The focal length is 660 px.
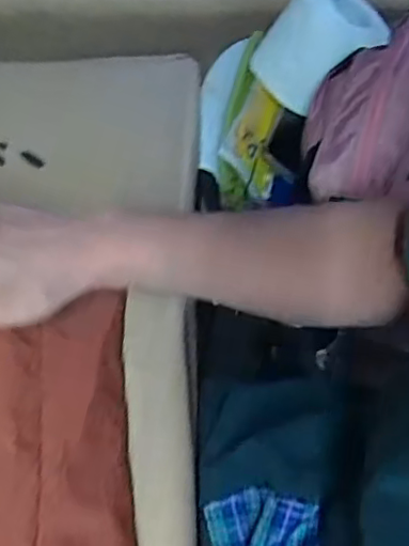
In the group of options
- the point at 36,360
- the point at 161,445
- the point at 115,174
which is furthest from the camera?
the point at 115,174

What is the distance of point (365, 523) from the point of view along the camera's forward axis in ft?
0.965

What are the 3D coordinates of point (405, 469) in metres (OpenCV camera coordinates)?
(0.083, 0.080, 0.285)

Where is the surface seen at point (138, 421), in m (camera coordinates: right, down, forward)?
(-0.052, 0.115, 0.541)

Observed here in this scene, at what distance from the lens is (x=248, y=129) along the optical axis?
67.1 cm

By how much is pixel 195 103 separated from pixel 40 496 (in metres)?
0.414

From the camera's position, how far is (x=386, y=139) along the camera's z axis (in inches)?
21.10

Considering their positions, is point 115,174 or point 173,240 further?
point 115,174

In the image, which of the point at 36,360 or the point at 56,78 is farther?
the point at 56,78

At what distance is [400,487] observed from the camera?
0.283m

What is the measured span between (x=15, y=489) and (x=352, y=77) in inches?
17.26

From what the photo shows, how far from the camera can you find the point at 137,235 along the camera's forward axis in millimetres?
400

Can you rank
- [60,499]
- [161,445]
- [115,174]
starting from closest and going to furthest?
1. [60,499]
2. [161,445]
3. [115,174]

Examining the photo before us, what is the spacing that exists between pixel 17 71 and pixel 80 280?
13.15 inches

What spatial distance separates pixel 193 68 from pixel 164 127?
0.078 meters

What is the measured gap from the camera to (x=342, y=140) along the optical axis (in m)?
0.546

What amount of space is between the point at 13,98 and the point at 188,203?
18.9cm

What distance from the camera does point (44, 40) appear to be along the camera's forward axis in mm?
804

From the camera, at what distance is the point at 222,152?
0.641 m

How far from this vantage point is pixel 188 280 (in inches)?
16.12

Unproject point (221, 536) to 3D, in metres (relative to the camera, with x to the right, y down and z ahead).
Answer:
(0.012, 0.182, 0.491)

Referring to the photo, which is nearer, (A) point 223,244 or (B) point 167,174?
(A) point 223,244

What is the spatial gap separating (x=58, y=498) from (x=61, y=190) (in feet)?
0.957
